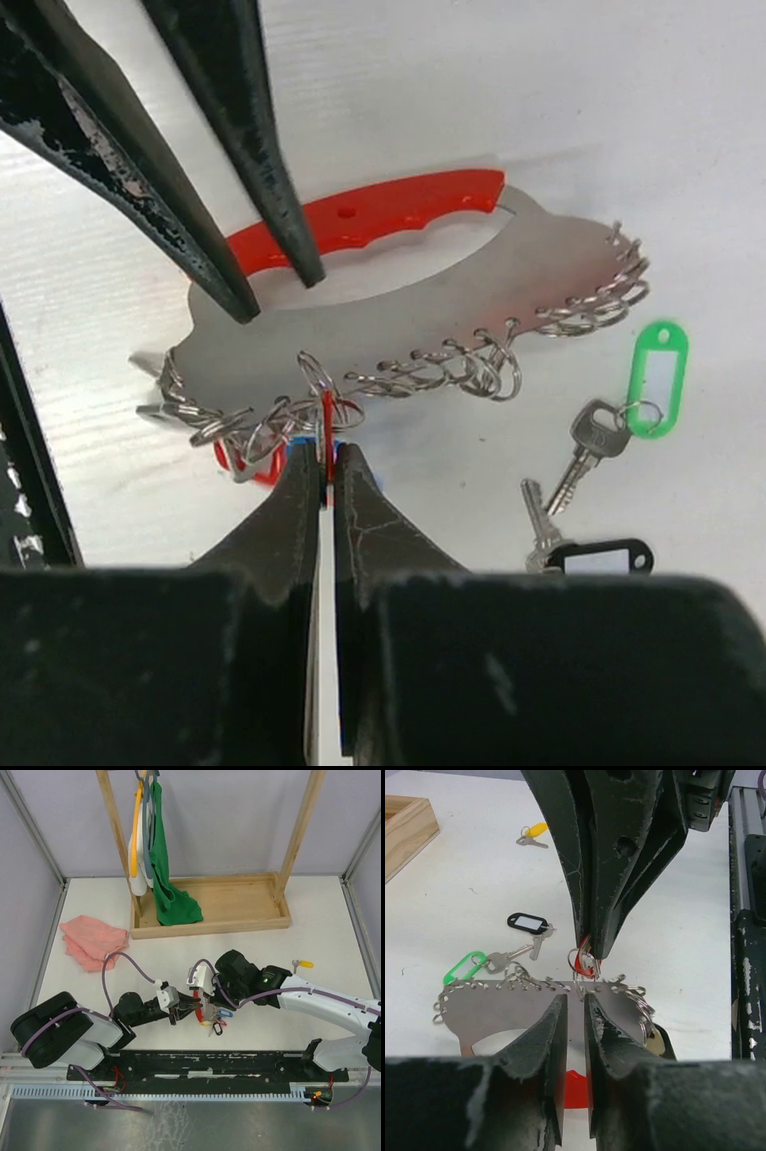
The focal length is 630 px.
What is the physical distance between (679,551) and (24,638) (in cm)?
30.0

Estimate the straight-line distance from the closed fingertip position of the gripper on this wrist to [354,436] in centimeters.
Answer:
10.3

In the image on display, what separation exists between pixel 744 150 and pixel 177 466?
0.252 m

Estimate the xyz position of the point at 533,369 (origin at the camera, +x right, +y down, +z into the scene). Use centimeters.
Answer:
(6.0, -0.5, 25.5)

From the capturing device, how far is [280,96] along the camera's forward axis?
0.219m

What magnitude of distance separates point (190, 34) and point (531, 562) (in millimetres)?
246

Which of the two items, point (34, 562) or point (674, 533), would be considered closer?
point (34, 562)

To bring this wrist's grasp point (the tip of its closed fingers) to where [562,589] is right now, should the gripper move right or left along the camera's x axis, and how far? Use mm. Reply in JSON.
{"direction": "right", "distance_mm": 22}

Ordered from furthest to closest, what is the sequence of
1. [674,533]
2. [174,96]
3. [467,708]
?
[674,533], [174,96], [467,708]

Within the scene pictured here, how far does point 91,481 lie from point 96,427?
2.3cm

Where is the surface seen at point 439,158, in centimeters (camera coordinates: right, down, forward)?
(2.1, -8.3, 23.2)

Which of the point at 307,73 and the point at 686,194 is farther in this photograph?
the point at 686,194

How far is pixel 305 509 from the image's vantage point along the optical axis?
9.9cm

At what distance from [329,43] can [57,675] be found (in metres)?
0.232

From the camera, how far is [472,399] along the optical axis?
0.254 m

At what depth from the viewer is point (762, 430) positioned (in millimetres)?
275

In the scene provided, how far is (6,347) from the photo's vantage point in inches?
8.86

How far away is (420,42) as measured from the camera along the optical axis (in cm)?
22.2

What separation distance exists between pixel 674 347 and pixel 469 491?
0.102m

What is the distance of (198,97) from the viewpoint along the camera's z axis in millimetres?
91

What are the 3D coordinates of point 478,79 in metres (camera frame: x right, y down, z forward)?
(0.034, -0.110, 0.228)

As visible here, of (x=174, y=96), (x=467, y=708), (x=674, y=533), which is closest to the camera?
(x=467, y=708)

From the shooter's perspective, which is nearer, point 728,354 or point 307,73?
point 307,73

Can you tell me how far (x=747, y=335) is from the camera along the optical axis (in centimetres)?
26.5

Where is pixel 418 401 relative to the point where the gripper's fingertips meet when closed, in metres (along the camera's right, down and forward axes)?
(0.027, -0.010, 0.103)

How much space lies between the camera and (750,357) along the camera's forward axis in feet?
0.877

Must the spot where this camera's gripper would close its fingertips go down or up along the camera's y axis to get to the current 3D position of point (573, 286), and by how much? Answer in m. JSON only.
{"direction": "up", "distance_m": 0.046}
